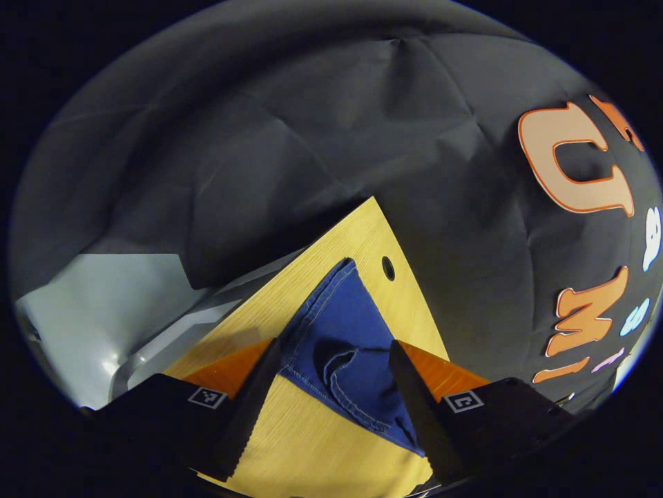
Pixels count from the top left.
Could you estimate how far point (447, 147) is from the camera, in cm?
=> 24.3
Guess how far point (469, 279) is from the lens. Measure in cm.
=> 32.5
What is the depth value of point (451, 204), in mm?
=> 292
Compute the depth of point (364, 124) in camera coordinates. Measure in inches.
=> 9.7
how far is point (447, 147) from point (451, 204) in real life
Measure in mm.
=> 98
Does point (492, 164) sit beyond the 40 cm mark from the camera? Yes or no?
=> no
